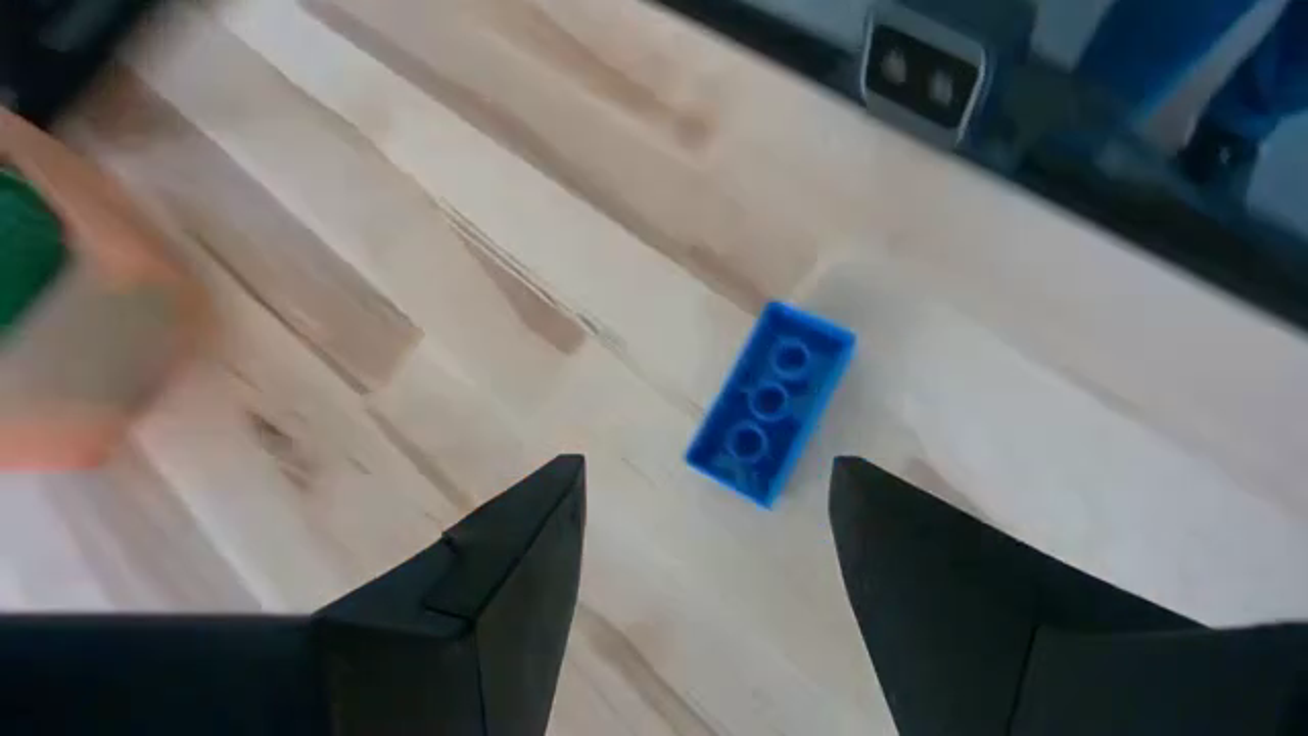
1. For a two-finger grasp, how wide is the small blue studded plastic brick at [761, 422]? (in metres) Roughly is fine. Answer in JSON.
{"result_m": 0.03}
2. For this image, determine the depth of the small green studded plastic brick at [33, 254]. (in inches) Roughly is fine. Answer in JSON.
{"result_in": 12}
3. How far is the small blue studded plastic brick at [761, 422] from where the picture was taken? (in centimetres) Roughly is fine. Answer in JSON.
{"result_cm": 22}
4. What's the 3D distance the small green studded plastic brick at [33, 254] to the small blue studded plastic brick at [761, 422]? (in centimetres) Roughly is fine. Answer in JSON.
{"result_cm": 36}
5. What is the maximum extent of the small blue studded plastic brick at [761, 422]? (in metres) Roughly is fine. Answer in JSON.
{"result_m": 0.06}
